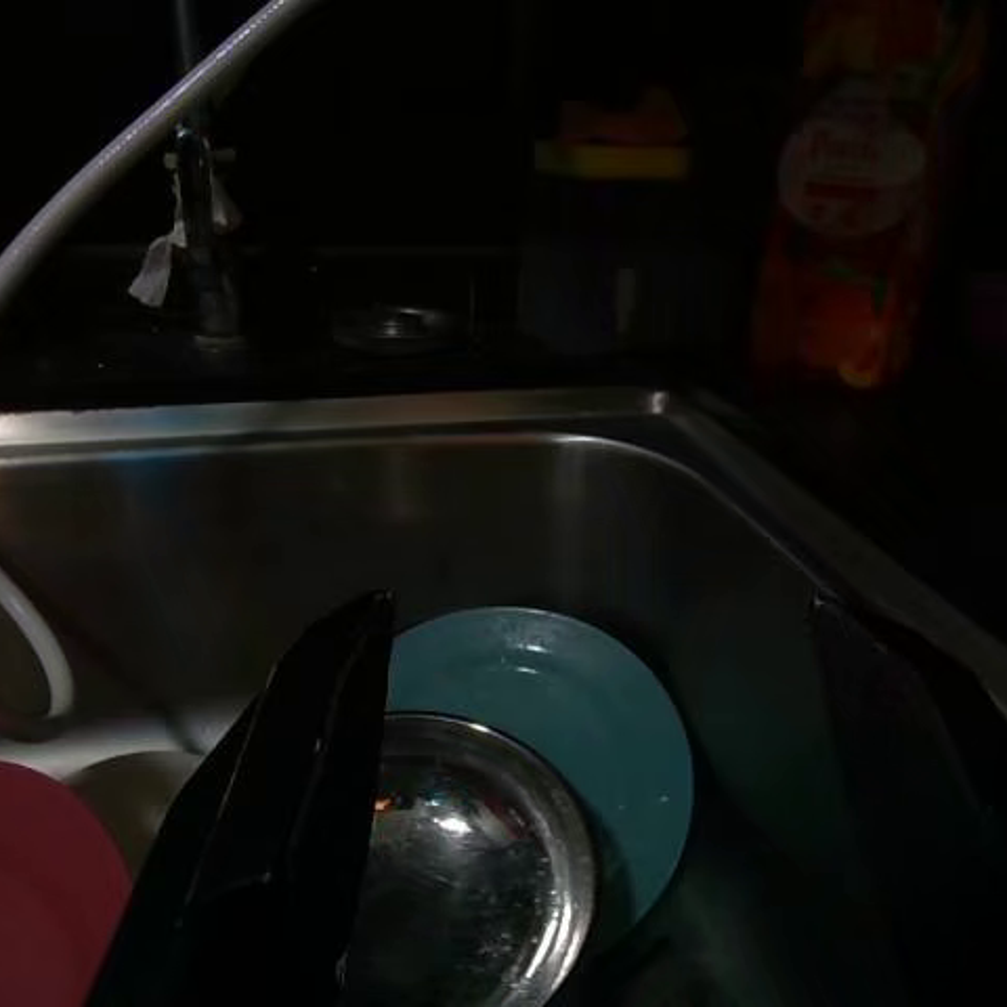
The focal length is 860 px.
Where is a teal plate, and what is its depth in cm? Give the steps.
Pixel: (577, 693)
Edges: (442, 614), (683, 845)
Size in pixels = sqrt((683 - 442)**2 + (845 - 614)**2) = 334 px
Real size ~ 18.8 cm
Distance from the camera = focal length * real size / size in pixels = 860 * 18.8 / 334 = 48.4 cm
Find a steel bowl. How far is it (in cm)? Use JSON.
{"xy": [464, 842], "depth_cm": 38.6}
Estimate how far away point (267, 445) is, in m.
0.454
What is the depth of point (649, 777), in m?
0.457
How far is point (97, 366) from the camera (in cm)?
46.4
